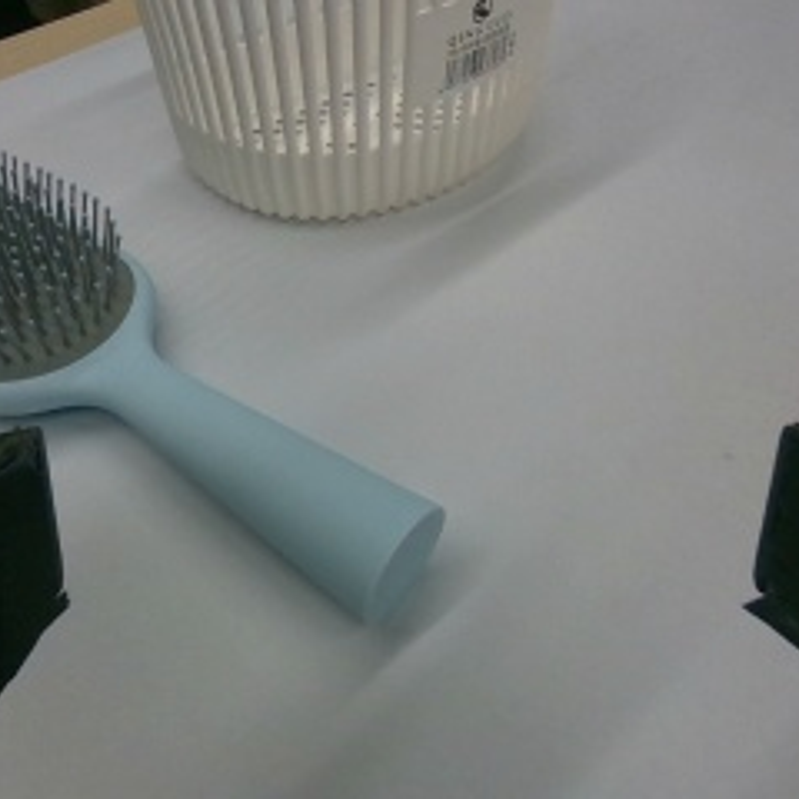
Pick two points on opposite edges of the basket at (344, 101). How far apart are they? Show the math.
Physical size ≈ 13.6 cm
Edge pixels: (168, 109), (531, 109)
Apparent size = 531 - 168 = 363 px
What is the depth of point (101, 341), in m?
0.215
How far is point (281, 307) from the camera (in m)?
0.246
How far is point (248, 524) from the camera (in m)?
0.185
